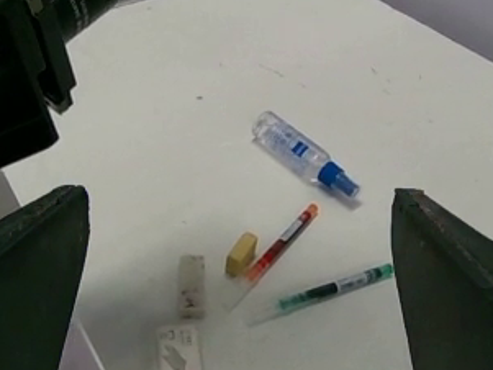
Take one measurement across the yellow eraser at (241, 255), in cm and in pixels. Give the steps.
True size ≈ 3.9 cm
Edges: (229, 275), (254, 234)
Size in the image = sqrt((254 - 229)^2 + (275 - 234)^2) = 48 px
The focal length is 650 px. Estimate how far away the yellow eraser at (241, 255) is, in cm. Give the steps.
Depth = focal length * true size / size in the image = 650 * 3.9 / 48 = 52.8 cm
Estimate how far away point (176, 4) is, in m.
0.888
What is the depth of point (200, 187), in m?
0.614
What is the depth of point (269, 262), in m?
0.550
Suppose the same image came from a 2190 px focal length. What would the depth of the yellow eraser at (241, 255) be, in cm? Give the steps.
Depth = focal length * true size / size in the image = 2190 * 3.9 / 48 = 177.9 cm
